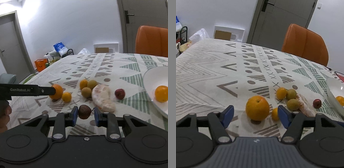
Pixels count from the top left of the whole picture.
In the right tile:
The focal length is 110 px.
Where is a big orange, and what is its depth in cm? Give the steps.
Location: (257, 108)
Endpoints: (256, 121), (258, 95)
Apparent size = √((258 − 256)² + (121 − 95)²) = 26 px
True size ≈ 4.3 cm
Distance = focal length × true size / apparent size = 110 × 4.3 / 26 = 18.2 cm
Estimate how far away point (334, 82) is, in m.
0.343
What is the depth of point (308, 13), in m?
1.381
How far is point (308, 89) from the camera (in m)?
0.302
